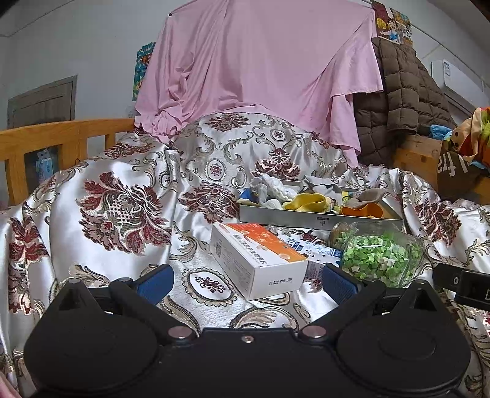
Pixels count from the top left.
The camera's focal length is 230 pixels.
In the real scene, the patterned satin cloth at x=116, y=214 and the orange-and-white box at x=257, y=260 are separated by 0.192 m, point to point.
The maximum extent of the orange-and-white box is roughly 0.138 m.
